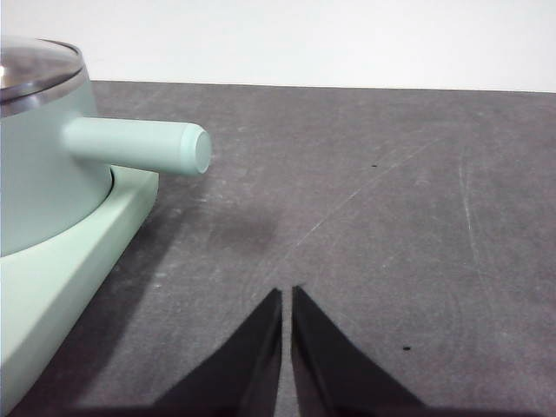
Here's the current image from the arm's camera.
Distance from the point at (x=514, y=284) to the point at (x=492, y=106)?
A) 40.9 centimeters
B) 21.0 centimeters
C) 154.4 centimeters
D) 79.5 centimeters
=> A) 40.9 centimeters
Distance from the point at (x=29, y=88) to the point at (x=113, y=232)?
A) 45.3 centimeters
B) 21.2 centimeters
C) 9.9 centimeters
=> C) 9.9 centimeters
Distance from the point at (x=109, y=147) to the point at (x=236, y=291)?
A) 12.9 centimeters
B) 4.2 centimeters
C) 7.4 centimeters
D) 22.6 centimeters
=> A) 12.9 centimeters
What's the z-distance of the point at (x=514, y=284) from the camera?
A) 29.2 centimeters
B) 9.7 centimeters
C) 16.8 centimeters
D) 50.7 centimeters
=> A) 29.2 centimeters
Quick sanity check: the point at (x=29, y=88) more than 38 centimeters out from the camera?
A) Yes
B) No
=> B) No
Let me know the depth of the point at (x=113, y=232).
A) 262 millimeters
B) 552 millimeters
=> A) 262 millimeters
